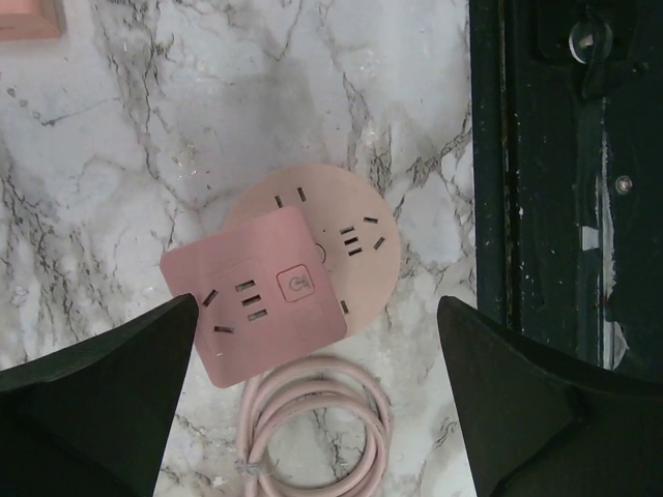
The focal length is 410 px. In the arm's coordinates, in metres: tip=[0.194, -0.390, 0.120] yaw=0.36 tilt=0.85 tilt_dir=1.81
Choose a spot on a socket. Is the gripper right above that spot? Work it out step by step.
Socket: at (270, 291)
Spot straight below the gripper: (313, 299)
Offset right in the image ≈ -0.017 m
Offset up in the image ≈ 0.003 m
Image right, in the arm's axes = (cos(yaw), sin(yaw)) = (cos(0.36), sin(0.36)) = (0.936, 0.352)
Image up, in the arm's axes = (-sin(yaw), cos(yaw)) = (-0.352, 0.936)
Move = offset right × image right + offset up × image up = -0.017 × (0.936, 0.352) + 0.003 × (-0.352, 0.936) = (-0.017, -0.003) m
Target = tip + move = (0.194, -0.390) + (-0.017, -0.003) = (0.177, -0.393) m
Length of the move = √((-0.017)² + (-0.003)²) = 0.017 m
Lined up (within 0.02 m)? 0.017 < 0.02, so yes
